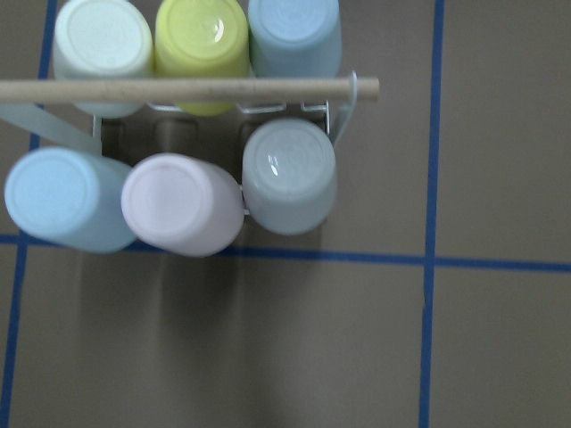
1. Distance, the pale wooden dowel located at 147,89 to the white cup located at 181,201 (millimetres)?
67 mm
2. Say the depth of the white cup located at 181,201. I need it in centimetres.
24.8 cm
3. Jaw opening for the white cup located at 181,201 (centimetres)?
5.9 cm
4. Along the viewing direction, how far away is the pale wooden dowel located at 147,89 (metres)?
0.237 m
